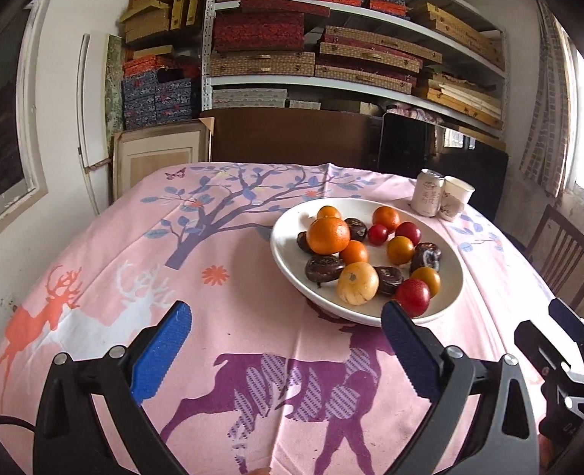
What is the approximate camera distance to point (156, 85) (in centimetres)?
98.3

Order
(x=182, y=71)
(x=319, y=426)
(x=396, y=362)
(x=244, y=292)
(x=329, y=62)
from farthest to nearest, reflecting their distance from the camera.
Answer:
(x=182, y=71) > (x=329, y=62) > (x=244, y=292) > (x=396, y=362) > (x=319, y=426)

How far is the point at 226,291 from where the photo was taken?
0.239m

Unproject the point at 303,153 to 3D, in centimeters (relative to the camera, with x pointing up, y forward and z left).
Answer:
(42.6, 113.6, -5.8)

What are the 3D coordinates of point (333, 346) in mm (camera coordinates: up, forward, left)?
(-99, 193, -38)

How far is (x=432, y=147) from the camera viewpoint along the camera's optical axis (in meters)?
1.000

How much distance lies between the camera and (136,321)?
0.187 metres

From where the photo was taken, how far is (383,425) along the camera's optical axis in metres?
0.128

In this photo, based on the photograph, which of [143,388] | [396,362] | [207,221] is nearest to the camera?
[143,388]

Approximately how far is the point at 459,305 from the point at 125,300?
40.0 centimetres

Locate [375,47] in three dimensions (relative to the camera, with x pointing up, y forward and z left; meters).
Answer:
(0.991, 0.859, -0.444)

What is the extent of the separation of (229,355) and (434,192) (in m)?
0.454

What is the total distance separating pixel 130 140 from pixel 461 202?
1491mm

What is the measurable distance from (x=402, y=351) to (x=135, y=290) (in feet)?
0.865

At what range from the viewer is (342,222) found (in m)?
0.246

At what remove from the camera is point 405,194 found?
52.0cm

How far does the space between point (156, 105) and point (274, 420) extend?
1521mm

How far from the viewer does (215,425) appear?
0.124 m

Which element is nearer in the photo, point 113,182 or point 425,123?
point 425,123

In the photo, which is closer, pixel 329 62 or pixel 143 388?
pixel 143 388

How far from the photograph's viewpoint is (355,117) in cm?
104.3

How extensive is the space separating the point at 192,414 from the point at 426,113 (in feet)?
5.201

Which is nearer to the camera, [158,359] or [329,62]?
[158,359]
